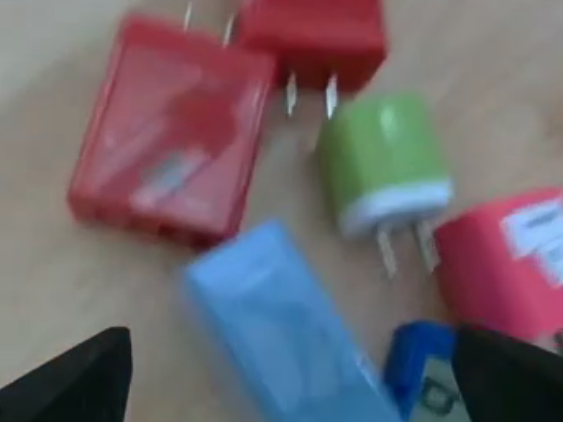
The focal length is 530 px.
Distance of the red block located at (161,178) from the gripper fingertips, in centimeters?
That's about 5.4cm.
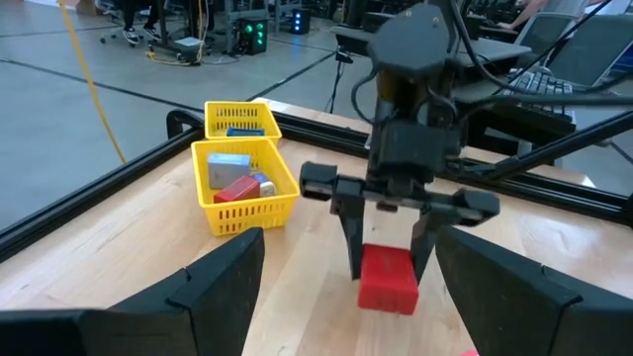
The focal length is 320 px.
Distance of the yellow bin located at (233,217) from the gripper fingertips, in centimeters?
That's about 27.1cm.
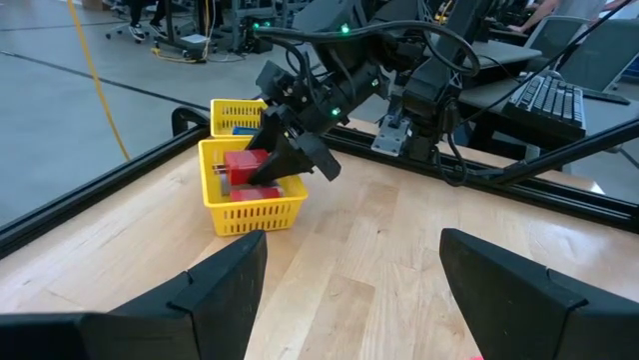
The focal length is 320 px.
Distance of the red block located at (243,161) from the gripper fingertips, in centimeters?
That's about 30.6cm.
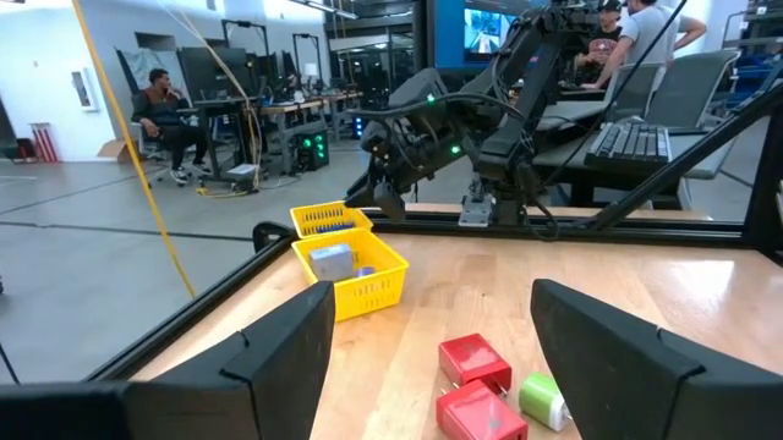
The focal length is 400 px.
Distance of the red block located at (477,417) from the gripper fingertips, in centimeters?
That's about 22.8cm.
